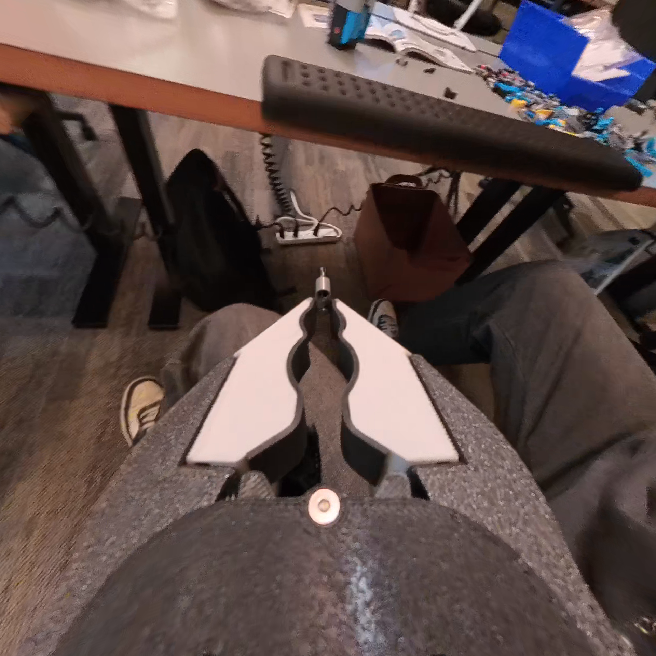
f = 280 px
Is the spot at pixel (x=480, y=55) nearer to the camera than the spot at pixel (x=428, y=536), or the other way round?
the spot at pixel (x=428, y=536)
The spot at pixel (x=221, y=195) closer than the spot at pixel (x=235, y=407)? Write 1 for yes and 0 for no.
0
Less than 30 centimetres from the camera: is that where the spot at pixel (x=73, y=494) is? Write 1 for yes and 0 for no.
0
